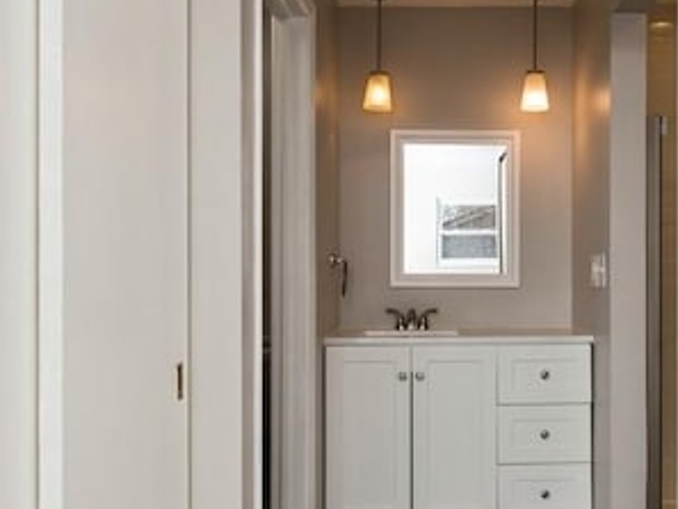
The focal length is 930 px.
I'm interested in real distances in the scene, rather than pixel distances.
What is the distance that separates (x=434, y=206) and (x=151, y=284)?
2.64m

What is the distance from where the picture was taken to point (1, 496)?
56.6 inches

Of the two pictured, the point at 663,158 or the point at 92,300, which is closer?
the point at 92,300

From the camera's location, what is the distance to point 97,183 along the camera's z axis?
173 centimetres

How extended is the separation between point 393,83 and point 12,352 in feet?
10.9

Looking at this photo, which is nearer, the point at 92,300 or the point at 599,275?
the point at 92,300

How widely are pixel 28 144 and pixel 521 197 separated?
10.7 feet

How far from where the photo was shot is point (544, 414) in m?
3.87

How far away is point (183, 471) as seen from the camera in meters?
2.27

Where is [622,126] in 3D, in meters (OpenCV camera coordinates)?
(1.06, -0.48, 3.39)

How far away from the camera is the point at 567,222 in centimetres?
448

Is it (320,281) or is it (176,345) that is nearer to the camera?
(176,345)

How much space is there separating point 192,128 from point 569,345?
214 cm

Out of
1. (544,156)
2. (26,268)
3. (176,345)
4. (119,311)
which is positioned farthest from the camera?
(544,156)

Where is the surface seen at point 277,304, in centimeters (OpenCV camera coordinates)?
(-22, 19, 351)

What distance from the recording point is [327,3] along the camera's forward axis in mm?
4140

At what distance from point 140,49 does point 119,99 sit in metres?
0.18

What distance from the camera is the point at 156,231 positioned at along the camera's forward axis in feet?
6.85

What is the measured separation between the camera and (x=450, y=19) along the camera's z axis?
179 inches

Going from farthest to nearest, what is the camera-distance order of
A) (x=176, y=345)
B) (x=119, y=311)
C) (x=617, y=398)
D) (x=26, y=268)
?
(x=617, y=398)
(x=176, y=345)
(x=119, y=311)
(x=26, y=268)

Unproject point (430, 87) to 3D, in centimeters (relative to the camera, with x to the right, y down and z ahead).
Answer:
(45, -81, 455)

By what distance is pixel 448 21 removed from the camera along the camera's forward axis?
14.9 ft

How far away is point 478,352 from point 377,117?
4.31 ft
